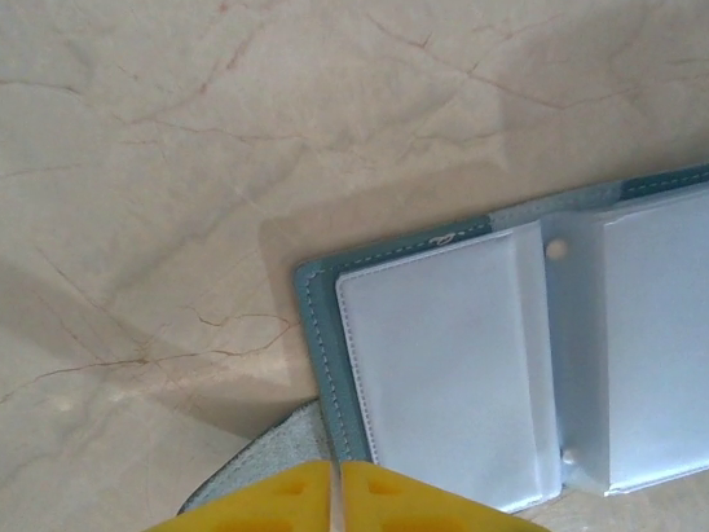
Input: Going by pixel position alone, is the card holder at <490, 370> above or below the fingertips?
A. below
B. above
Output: B.
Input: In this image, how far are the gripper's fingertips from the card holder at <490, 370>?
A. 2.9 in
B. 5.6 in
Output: A.
